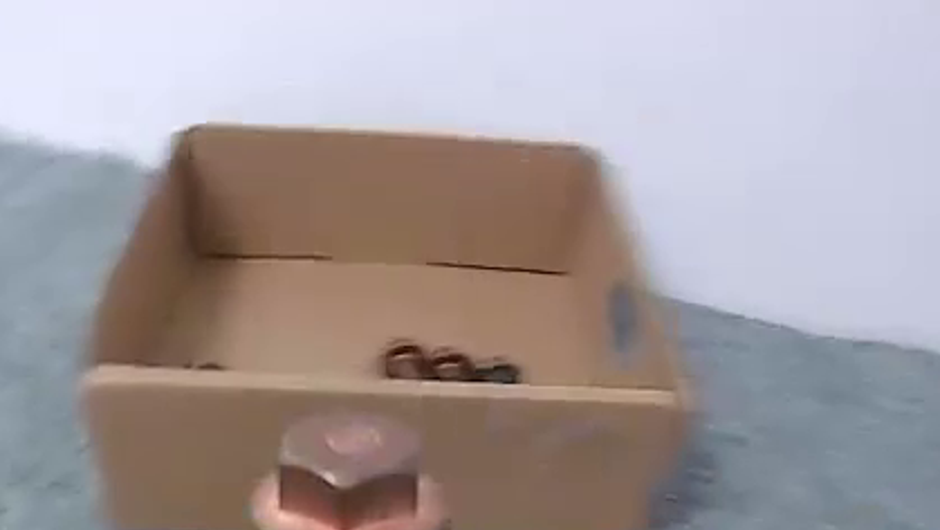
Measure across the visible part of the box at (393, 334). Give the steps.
Real size: about 19.8 cm
Edge pixels: (94, 326), (671, 343)
Size in the image = sqrt((671 - 94)^2 + (343 - 326)^2) = 577 px
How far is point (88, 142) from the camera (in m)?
0.556
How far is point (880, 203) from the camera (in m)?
0.445
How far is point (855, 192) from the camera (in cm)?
44.6
